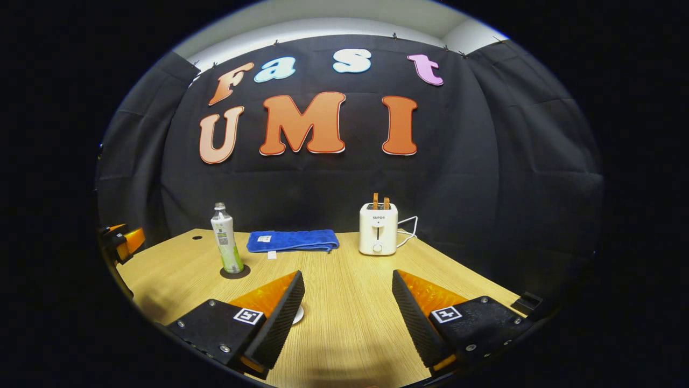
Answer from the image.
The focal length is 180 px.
Of the dark coaster at pixel (236,276) and the point at (338,269), the shallower in depth is the dark coaster at pixel (236,276).
Of the point at (197,196) and the point at (227,265), the shallower in depth is the point at (227,265).
Of the point at (406,124) and the point at (385,211), the shallower in depth is the point at (385,211).
The estimated depth of the point at (248,152) from the camera is 0.688 m.
In the real scene, the dark coaster at pixel (236,276) and the point at (338,269) are separated by 0.301 m, point to point.
